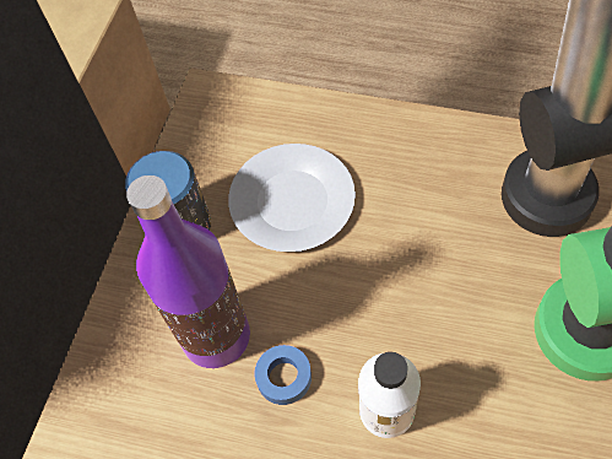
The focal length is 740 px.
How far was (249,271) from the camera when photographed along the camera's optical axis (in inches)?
34.28

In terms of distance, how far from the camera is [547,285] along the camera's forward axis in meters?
0.835

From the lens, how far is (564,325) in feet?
2.538

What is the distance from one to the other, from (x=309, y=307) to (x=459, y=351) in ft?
0.565

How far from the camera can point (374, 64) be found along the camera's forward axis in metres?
2.224

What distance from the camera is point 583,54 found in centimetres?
65.1

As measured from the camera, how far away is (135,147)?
78.93 inches

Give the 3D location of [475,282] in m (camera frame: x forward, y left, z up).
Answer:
(0.843, -0.193, -0.061)

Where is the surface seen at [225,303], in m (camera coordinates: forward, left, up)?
(0.712, 0.076, -0.070)

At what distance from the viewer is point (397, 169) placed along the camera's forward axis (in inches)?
36.38

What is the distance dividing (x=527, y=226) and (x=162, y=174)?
42.0cm

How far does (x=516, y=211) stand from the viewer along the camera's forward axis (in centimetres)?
85.4

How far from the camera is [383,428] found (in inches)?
29.05

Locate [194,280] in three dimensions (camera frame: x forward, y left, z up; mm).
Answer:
(649, 95, -43)
